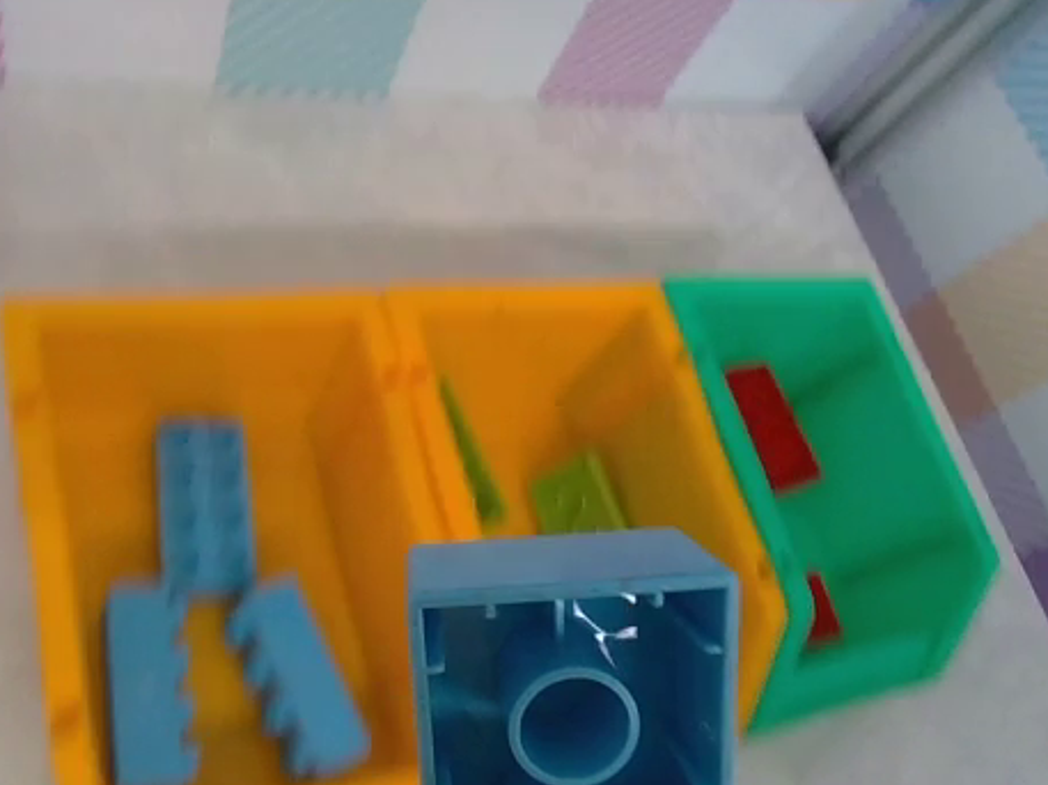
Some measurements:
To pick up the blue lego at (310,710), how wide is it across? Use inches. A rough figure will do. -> 1 inch
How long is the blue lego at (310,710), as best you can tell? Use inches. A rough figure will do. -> 3 inches
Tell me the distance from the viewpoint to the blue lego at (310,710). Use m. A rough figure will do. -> 0.29 meters
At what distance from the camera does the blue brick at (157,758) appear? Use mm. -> 271 millimeters
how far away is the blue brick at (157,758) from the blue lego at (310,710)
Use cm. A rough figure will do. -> 5 centimeters
